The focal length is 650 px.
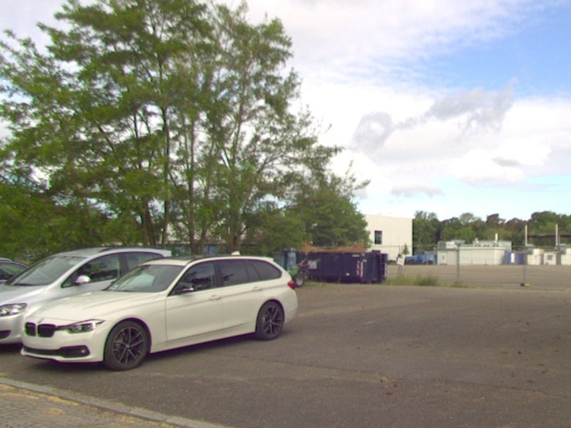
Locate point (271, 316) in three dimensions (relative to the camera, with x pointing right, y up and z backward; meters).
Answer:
(-0.22, -1.68, -11.03)

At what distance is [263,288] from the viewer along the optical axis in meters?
10.9

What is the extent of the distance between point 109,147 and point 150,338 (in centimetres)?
1273

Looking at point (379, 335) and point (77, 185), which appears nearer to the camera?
point (379, 335)

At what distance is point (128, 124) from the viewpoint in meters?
21.1

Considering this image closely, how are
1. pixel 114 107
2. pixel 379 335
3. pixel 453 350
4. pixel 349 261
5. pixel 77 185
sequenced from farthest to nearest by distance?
pixel 349 261
pixel 114 107
pixel 77 185
pixel 379 335
pixel 453 350

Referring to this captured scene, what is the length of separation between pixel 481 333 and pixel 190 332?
4924mm

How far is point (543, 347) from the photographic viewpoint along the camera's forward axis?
31.0 feet

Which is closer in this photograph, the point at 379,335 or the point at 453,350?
the point at 453,350

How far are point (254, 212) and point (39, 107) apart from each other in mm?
7915

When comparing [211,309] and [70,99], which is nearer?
[211,309]

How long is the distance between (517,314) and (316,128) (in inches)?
537

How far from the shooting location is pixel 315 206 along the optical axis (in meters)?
24.3

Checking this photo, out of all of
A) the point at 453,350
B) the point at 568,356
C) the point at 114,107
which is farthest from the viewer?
the point at 114,107

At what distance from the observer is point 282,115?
23501 mm

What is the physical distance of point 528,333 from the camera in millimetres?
10771

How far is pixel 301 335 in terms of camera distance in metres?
11.6

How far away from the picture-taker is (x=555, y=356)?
8678mm

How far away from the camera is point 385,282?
109 ft

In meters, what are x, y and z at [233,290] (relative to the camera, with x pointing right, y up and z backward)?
(-0.81, -1.17, -10.43)

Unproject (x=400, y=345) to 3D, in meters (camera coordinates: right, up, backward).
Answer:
(1.82, -2.02, -10.12)

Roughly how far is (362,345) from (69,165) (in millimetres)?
10437

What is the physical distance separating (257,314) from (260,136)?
52.9 feet
